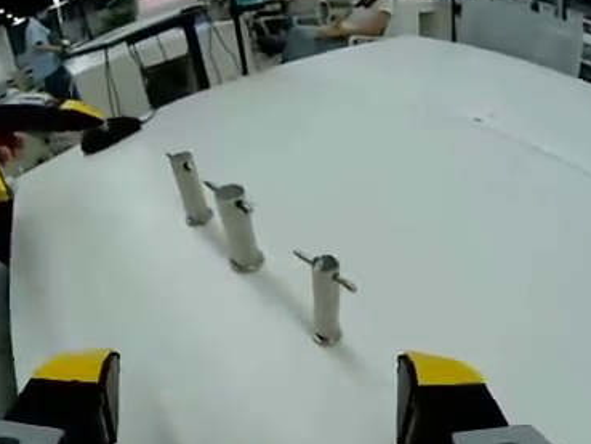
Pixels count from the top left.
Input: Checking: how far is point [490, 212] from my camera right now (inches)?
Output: 10.6 inches.
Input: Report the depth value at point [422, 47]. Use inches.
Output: 32.6 inches.
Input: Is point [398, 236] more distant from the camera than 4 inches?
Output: Yep.
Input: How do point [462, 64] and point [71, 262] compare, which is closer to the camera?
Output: Point [71, 262].
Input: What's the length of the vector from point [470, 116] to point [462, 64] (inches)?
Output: 13.8 inches.
